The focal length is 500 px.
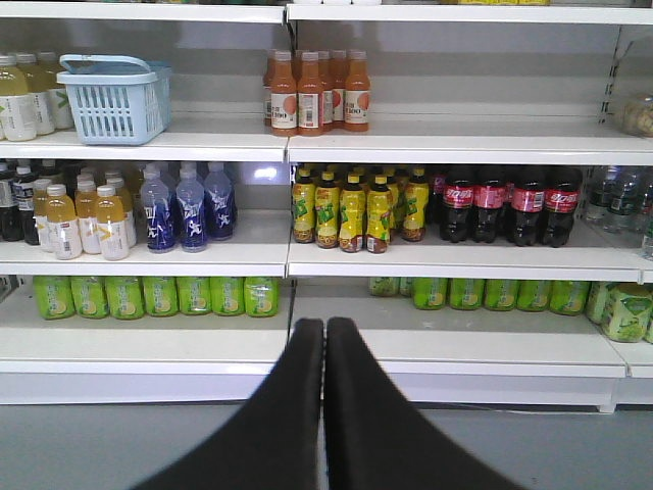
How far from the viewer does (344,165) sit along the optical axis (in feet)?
4.308

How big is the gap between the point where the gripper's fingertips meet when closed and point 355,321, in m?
1.385

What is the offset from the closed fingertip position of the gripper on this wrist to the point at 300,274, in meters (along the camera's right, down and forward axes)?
(-0.063, 0.085, 1.163)

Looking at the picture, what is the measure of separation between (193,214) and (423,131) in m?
0.641

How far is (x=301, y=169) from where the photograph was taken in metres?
1.315

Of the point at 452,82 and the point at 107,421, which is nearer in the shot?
the point at 107,421

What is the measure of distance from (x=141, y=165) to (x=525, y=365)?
44.83 inches

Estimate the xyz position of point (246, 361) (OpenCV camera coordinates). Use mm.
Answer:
(-186, 314, 1196)

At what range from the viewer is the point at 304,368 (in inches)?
3.62

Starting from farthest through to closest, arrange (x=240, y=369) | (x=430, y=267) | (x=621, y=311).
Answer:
(x=621, y=311) → (x=430, y=267) → (x=240, y=369)

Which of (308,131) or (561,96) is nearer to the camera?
(308,131)

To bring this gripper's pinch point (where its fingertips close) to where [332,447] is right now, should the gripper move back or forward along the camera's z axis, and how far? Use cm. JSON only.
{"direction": "back", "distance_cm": 1.9}

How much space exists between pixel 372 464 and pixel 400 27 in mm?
1462

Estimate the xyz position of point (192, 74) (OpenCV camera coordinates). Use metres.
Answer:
(-0.375, -0.437, 1.434)

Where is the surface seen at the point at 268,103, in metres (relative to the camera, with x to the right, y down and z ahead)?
(-0.150, -0.334, 1.349)

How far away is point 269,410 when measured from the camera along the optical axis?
0.258 feet

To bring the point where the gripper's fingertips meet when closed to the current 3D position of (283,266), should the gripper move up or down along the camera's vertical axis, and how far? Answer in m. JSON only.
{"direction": "down", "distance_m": 0.067}

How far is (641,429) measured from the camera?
1.333m

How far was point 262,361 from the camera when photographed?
1198mm

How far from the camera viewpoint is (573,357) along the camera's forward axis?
4.411ft

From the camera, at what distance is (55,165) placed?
1.348 m

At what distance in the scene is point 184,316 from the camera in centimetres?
132.1

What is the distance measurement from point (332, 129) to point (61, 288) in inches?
31.14

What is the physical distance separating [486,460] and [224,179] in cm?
96.8

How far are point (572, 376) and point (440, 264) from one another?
461 millimetres

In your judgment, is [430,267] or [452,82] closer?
[430,267]

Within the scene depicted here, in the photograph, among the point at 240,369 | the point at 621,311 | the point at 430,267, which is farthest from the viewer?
the point at 621,311
